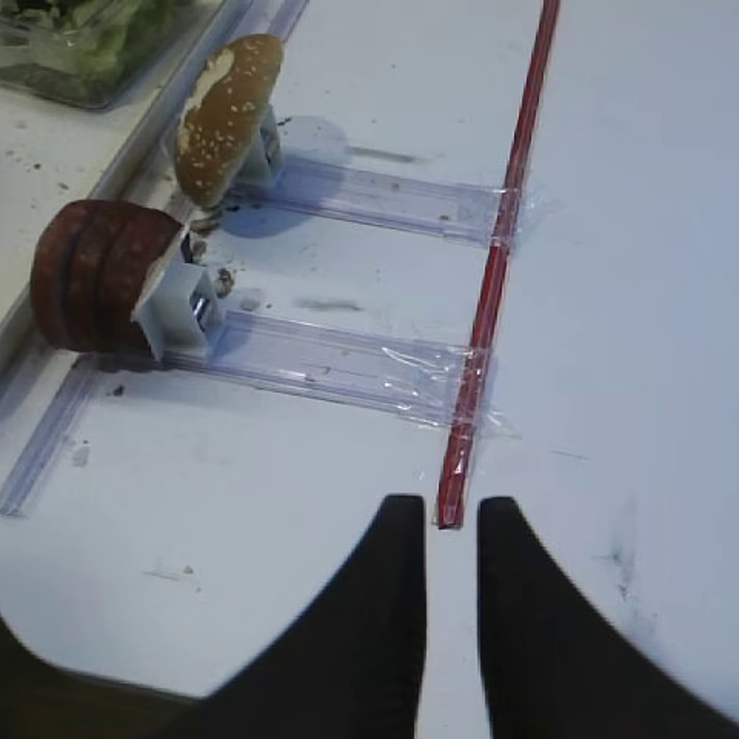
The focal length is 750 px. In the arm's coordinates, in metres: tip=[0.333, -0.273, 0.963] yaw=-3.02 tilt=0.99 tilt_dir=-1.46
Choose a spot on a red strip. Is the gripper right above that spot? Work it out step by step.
Red strip: pixel (494, 277)
Where the gripper would land: (438, 728)
Gap right in the image ≈ 0.027 m
Gap up in the image ≈ 0.201 m
Image right, in the arm's axes = (cos(yaw), sin(yaw)) = (cos(-3.02), sin(-3.02)) = (-0.993, -0.121)
Image up, in the arm's axes = (-sin(yaw), cos(yaw)) = (0.121, -0.993)
Move = gap right × image right + gap up × image up = 0.027 × (-0.993, -0.121) + 0.201 × (0.121, -0.993) = (-0.002, -0.203) m
Goal = tip + move = (0.333, -0.273) + (-0.002, -0.203) = (0.331, -0.476) m
Length of the move = √((-0.002)² + (-0.203)²) = 0.203 m
Lined up (within 0.02 m)? 0.203 ≥ 0.02, so no
